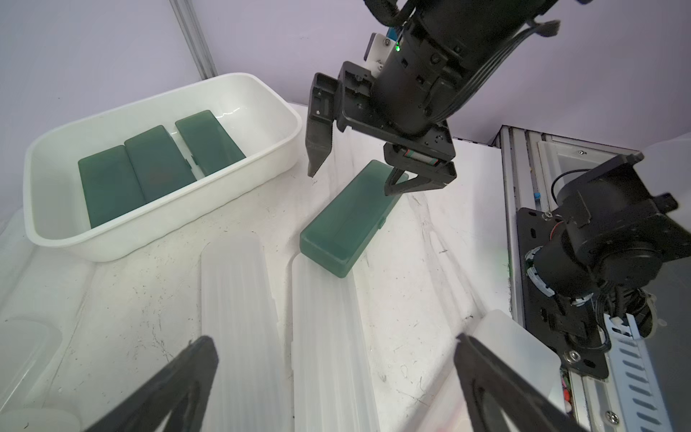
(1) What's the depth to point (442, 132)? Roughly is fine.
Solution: It's 22 cm away.
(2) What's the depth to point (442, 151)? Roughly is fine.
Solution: It's 21 cm away.
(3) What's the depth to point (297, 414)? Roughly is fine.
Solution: It's 23 cm away.
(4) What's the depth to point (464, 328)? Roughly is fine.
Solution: It's 28 cm away.
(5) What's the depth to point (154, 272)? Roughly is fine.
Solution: It's 31 cm away.
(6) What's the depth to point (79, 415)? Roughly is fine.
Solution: It's 23 cm away.
